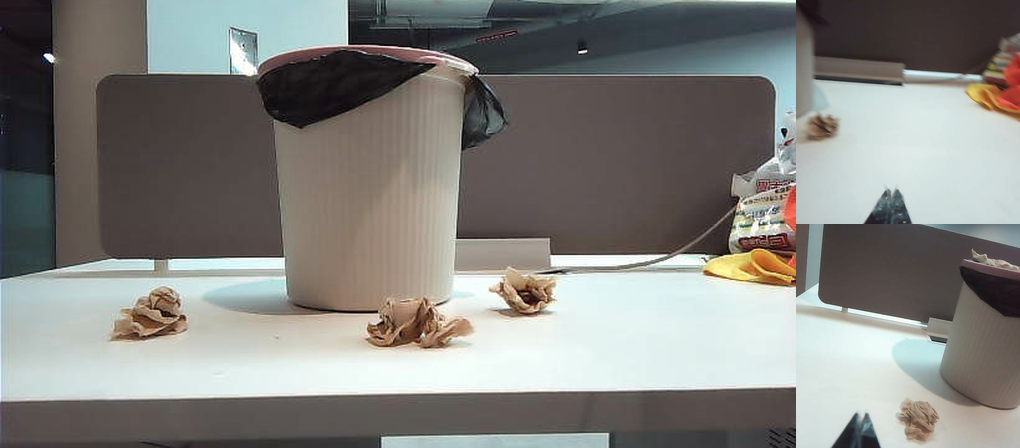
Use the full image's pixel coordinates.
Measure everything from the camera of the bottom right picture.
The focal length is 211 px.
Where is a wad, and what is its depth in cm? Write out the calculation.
Position in the image: (918, 419)
Edge pixels: (898, 417), (935, 423)
Size in the image = sqrt((935 - 898)**2 + (423 - 417)**2) = 37 px
Real size ~ 6.1 cm
Distance from the camera = focal length * real size / size in the image = 211 * 6.1 / 37 = 34.8 cm
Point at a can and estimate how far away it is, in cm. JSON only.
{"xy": [986, 345], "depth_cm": 39.6}
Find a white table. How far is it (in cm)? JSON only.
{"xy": [799, 378], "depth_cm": 40.0}
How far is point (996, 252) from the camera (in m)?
0.717
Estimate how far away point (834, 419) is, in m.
0.326
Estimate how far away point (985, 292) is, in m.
0.371
